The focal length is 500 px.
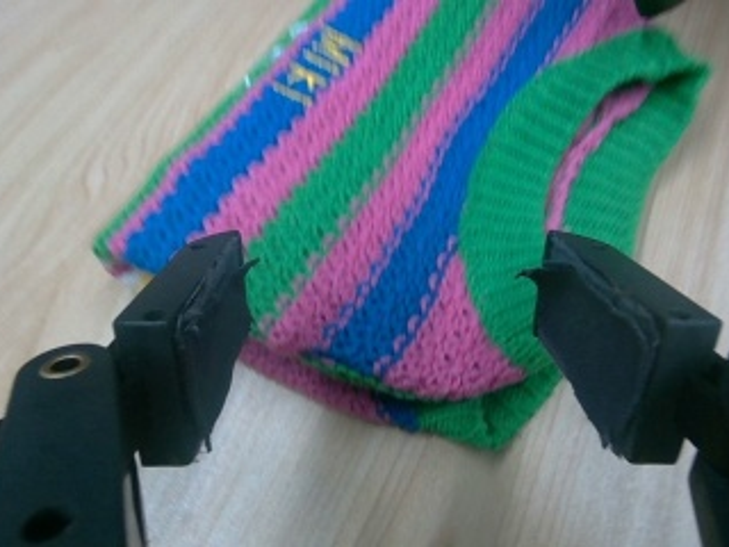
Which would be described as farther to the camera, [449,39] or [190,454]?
[449,39]

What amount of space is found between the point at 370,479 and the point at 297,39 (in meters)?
0.135

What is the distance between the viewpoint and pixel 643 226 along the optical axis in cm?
14.3

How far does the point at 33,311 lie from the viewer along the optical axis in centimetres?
15.3

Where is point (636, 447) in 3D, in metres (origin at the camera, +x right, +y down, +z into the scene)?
(0.041, 0.026, 0.075)

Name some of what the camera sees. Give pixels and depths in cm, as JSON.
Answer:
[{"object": "little striped sweater", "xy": [411, 194], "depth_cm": 13.6}]

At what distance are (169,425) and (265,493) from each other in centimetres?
5.2

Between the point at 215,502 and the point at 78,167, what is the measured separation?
0.447 feet

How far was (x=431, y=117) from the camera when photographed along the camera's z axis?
0.149 metres

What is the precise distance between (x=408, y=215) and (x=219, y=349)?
0.217 feet

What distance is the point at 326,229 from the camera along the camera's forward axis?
0.129 metres

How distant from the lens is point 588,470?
113 millimetres

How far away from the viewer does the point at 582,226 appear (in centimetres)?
13.8

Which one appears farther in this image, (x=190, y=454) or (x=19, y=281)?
(x=19, y=281)

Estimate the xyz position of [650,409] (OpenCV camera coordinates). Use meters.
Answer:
(0.042, 0.020, 0.072)

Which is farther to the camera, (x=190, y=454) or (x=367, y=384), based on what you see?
(x=367, y=384)

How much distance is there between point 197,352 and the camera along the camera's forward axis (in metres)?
0.075

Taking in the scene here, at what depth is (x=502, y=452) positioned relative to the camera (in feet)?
0.381
